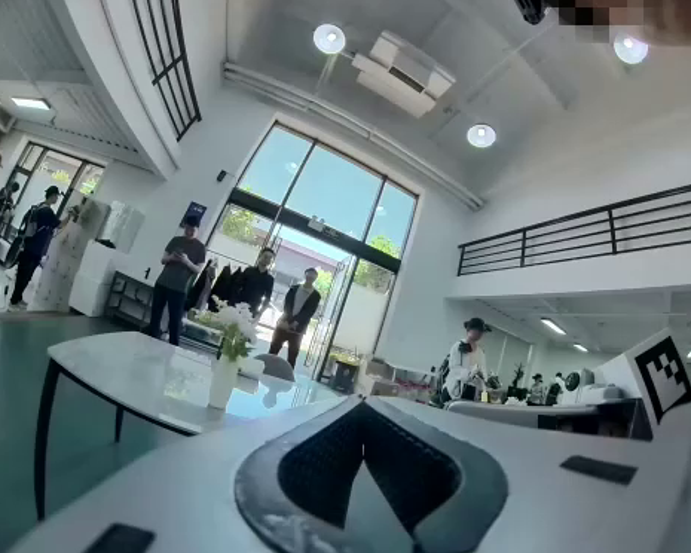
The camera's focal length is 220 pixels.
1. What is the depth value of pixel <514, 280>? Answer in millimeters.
approx. 3285 millimeters
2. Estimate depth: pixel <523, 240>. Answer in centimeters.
approx. 333.6 centimeters
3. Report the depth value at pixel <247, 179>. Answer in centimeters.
approx. 384.5 centimeters
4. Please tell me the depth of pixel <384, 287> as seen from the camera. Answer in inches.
approx. 175.6 inches
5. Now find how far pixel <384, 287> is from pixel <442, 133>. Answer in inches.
approx. 150.1 inches
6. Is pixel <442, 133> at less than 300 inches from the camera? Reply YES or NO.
YES
